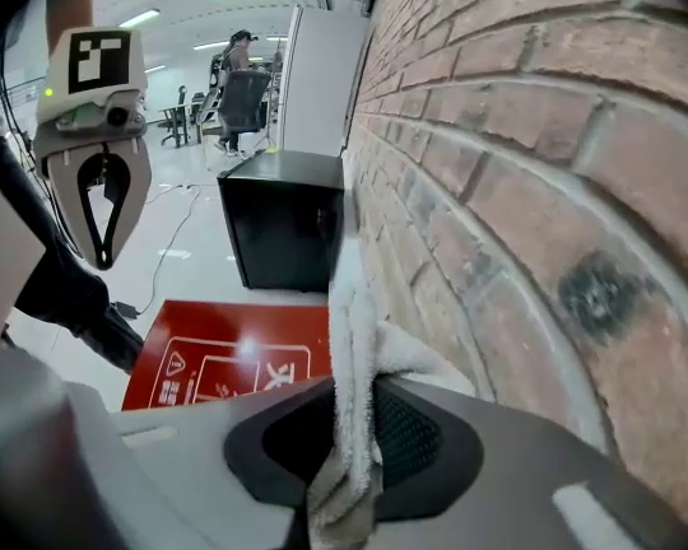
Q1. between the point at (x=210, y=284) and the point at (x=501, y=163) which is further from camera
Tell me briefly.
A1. The point at (x=210, y=284) is the more distant one.

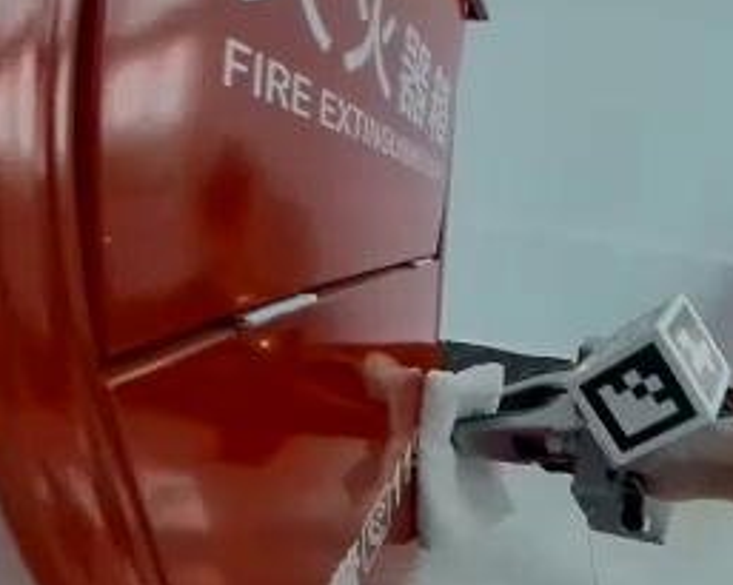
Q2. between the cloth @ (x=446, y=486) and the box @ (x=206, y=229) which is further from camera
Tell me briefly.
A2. The cloth is the more distant one.

